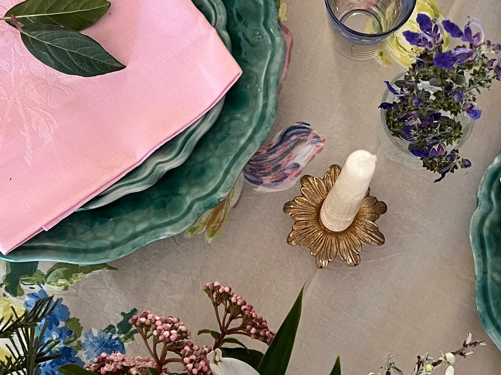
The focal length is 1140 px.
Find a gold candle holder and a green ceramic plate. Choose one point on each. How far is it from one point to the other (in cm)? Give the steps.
Gold candle holder: pixel (321, 234), depth: about 71.5 cm
Green ceramic plate: pixel (214, 16), depth: about 68.6 cm
Offset across the image: about 14.6 cm
Depth offset = 71.5 - 68.6 = 2.9 cm
Straight-line distance = sqrt(offset across the image^2 + depth offset^2) = sqrt(14.6^2 + 2.9^2) = 14.9 cm
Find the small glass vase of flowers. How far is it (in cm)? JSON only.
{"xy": [439, 95], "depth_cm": 65.1}
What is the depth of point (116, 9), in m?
0.674
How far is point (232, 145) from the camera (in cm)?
68.1
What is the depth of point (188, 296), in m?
0.716
